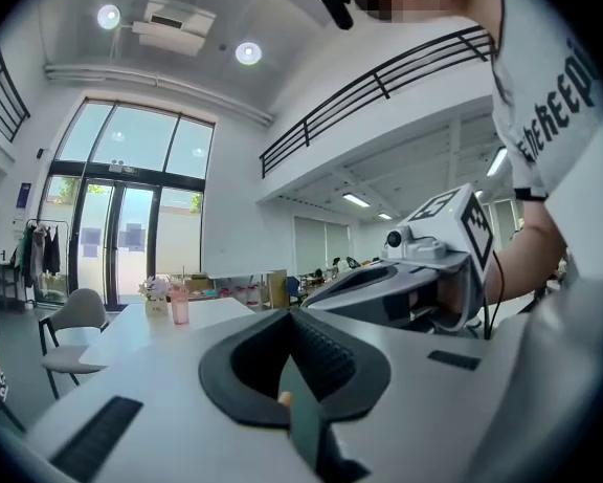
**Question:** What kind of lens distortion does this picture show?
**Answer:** Wide-angle fisheye distortion

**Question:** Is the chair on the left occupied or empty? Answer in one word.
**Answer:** Empty

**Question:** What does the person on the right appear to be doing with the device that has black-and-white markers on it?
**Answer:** Holding a hand-held gripper

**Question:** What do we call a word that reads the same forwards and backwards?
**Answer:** A palindrome

**Question:** How far is the spot at (161,205) from where the picture was taken (centimetres)? Roughly is fine. Don't use digits.
**Answer:** two hundred forty centimetres

**Question:** How far does the camera sit from the table @ (159,323) (centimetres)? Roughly is fine. Don't use digits.
**Answer:** fifty centimetres

**Question:** Now determine: the spot at (156,290) or the spot at (179,205), which is farther from the camera?
**Answer:** the spot at (179,205)

